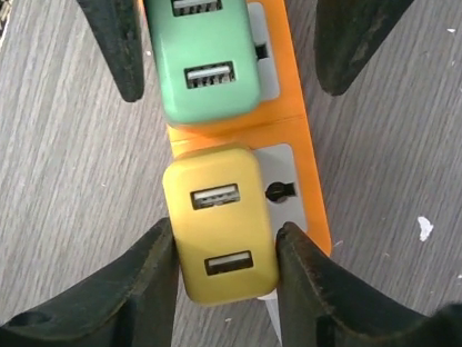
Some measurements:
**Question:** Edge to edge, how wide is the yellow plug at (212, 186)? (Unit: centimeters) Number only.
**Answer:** 2.5

